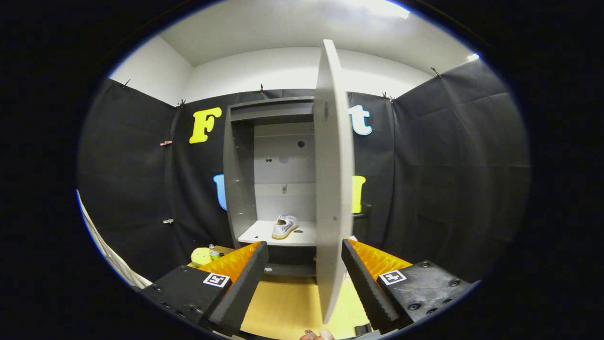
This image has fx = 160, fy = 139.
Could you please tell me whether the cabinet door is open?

Yes, the cabinet door is open.

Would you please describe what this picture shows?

A wide-angle view shows a two-jawed gripper facing an open cabinet with a shoe inside, surrounded by dark cloth hung with large colourful letters.

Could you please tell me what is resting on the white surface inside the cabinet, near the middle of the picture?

It is a light-coloured shoe.

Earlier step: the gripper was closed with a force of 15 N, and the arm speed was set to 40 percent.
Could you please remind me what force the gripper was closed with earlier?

The gripper was closed with a force of 15 N.

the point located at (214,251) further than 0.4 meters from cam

Yes.

